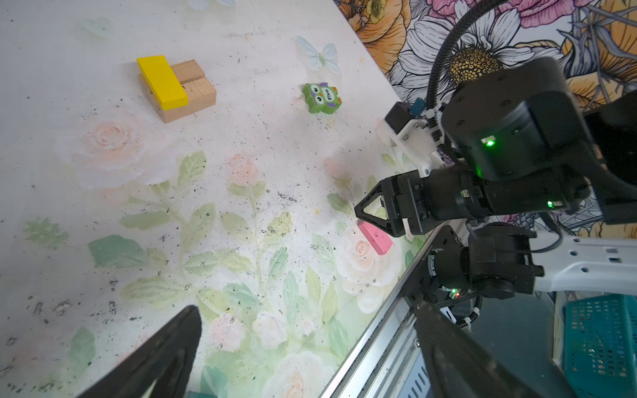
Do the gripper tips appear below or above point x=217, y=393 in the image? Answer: above
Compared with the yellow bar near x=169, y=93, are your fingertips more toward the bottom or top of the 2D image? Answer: bottom
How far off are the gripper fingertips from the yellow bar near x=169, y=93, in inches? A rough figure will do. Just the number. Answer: 11
